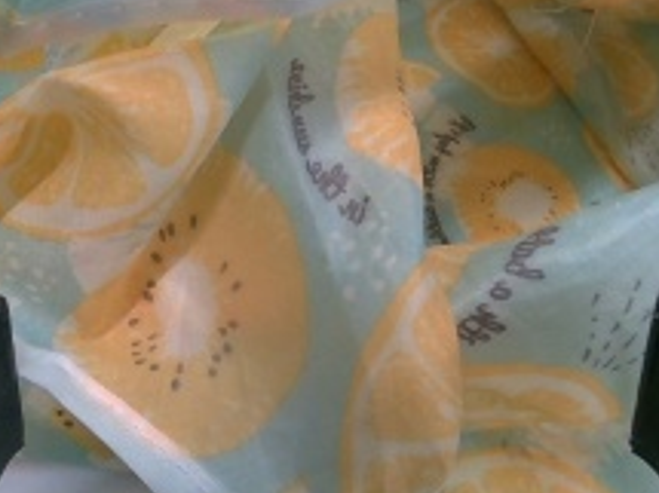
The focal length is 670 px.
closer to camera: the surface at (206, 488) or the surface at (501, 154)? surface at (206, 488)
How far does the camera sit from the surface at (292, 304) (cm)? 7.5
How far back from the lens is the surface at (418, 436) (cm)? 7.1
Does the surface at (476, 310) sit beyond the 20 centimetres mark from the camera? Yes or no? no
